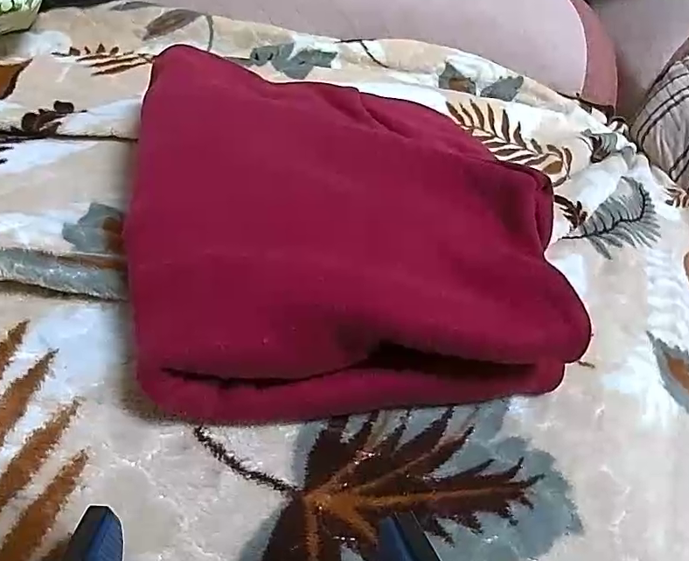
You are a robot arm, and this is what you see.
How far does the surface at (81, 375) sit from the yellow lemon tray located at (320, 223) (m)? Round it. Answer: can't see any yellow lemon tray
